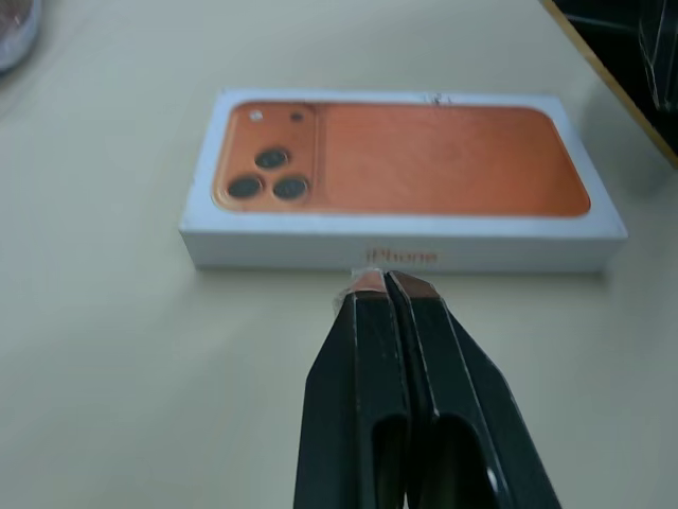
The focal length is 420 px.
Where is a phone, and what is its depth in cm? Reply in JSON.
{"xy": [333, 158], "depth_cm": 17.5}
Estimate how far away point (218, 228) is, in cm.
15.4
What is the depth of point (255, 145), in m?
0.178
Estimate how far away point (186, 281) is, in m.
0.167
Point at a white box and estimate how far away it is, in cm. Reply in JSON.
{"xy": [222, 238], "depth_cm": 15.6}
